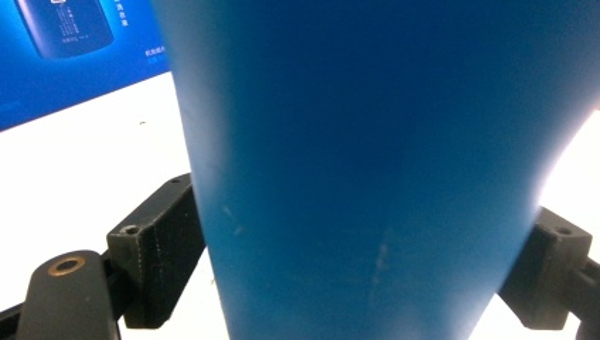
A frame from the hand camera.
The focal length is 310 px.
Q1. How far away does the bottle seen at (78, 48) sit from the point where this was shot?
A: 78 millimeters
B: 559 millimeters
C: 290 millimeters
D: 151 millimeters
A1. C

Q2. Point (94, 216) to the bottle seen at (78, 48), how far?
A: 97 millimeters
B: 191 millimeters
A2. B

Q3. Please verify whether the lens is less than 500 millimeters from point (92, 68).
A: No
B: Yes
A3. B

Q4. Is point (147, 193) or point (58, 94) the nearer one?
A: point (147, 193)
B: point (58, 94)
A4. A

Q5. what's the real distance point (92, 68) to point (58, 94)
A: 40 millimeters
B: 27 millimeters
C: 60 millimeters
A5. A

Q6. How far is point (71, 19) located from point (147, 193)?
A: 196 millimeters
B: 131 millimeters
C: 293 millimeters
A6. A

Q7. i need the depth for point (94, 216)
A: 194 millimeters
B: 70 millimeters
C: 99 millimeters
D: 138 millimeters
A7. A

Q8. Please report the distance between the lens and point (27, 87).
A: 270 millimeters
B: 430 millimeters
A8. A

